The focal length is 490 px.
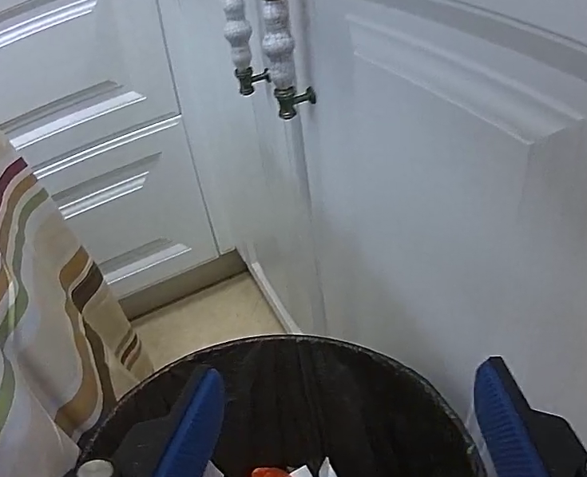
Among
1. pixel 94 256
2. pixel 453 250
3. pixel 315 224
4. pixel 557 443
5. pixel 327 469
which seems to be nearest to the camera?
pixel 557 443

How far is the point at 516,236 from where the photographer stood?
21.1 cm

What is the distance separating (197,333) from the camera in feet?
3.07

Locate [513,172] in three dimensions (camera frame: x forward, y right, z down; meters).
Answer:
(0.198, 0.096, -0.029)

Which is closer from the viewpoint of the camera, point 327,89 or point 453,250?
point 453,250

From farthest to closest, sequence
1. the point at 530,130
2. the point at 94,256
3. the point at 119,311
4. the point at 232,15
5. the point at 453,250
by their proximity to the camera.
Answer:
the point at 94,256
the point at 119,311
the point at 232,15
the point at 453,250
the point at 530,130

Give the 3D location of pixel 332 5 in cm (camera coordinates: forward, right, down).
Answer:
(28.4, 2.2, -14.6)

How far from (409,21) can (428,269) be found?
5.96 inches

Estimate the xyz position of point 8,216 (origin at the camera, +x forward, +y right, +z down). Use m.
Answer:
(0.352, -0.234, -0.019)

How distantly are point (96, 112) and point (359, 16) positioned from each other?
0.57 m

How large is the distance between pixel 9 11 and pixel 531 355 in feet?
2.40

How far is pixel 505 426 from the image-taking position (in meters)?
0.09

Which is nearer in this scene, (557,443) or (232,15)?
(557,443)

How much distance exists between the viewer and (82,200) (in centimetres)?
77.8

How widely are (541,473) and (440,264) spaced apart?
0.22 m

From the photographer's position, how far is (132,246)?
873 millimetres

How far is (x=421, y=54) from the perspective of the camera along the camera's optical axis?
22.6 cm

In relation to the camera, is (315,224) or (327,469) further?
(315,224)

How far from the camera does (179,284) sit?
97.5cm

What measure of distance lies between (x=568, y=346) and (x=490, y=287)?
56 mm

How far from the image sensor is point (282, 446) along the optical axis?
37.2cm

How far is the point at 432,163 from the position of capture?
0.833ft

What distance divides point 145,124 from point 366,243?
1.712 feet
